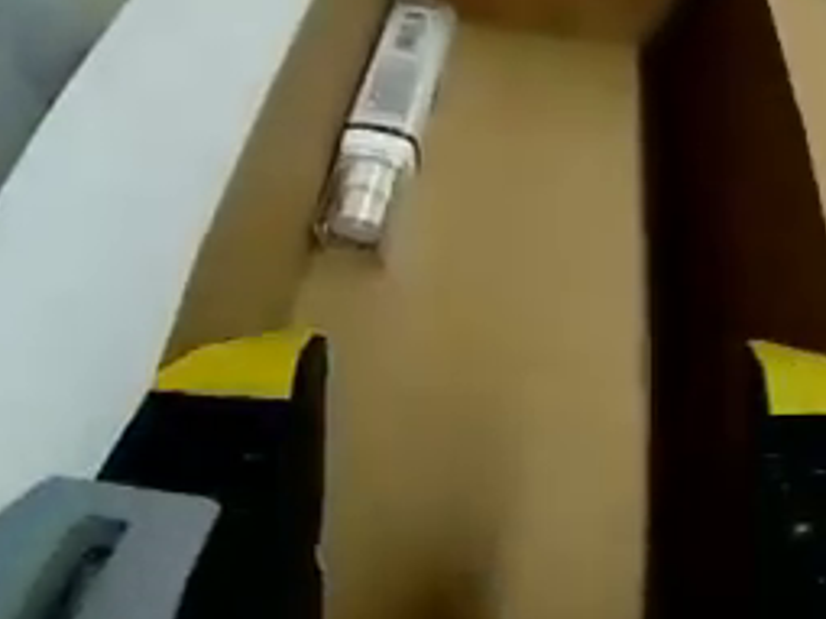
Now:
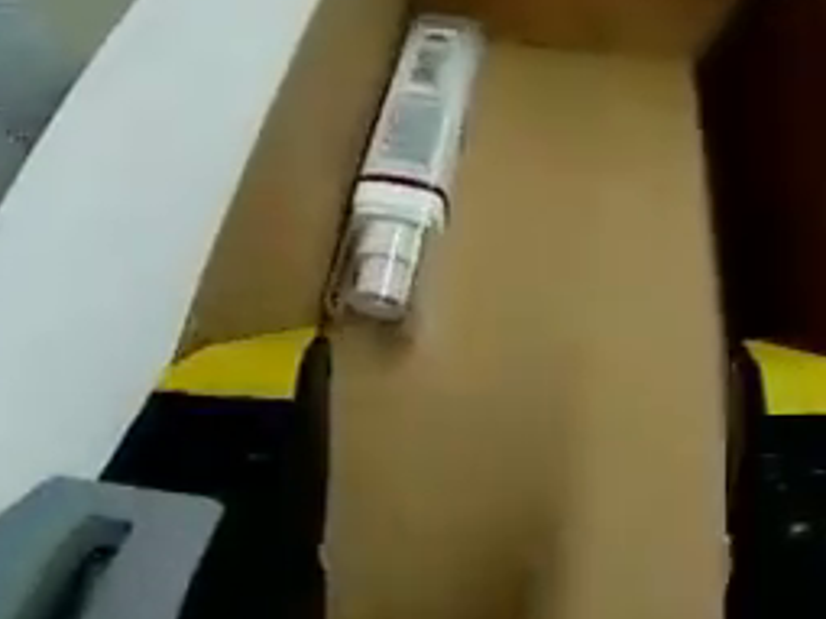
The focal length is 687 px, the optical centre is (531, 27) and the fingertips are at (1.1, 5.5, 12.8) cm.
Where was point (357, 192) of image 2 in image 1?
[344, 137]
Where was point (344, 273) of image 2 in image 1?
[330, 203]
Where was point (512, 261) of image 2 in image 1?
[471, 208]
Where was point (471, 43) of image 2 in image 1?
[445, 21]
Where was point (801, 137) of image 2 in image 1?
[719, 115]
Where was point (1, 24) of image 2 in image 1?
out of view
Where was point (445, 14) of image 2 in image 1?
out of view
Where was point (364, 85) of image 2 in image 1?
[351, 55]
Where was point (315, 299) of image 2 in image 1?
[305, 224]
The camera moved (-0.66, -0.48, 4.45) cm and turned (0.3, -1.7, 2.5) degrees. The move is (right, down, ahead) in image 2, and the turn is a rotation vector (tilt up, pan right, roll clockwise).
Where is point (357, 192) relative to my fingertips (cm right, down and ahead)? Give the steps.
Match in image 1: (344, 137)
Lens distortion: small
Without the rotation = (344, 137) rotated by (-0.3, 1.7, -2.5) degrees = (371, 147)
Parallax in y = 147 - 192 = -45 px
Pixels from centre = 147 - 27 = 120 px
Depth = (focal length * move down - pixels from centre * move ahead) / parallax = (687 * (-0.48) - 120 * 4.45) / (-45) = (-329.76 - 534) / (-45) = -863.76 / (-45) = 19.2 cm
Right of the camera: about -5.1 cm
Down from the camera: about 4.8 cm
From the fingertips = (right, down, depth) - fingertips = (-5.1, 4.8, 19.2) - (1.1, 5.5, 12.8) = (-6.2, -0.7, 6.4) cm
Would the fingertips close on that exact spot? no
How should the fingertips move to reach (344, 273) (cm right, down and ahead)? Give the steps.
Match in image 1: (330, 203)
Lens distortion: too large to triangulate
Depth by eye: about 18.8 cm
Right of the camera: about -5.5 cm
Down from the camera: about 7.3 cm
From the fingertips = (right, down, depth) - fingertips = (-5.5, 7.3, 18.8) - (1.1, 5.5, 12.8) = (-6.6, 1.8, 6.0) cm
Would the fingertips close on that exact spot? no
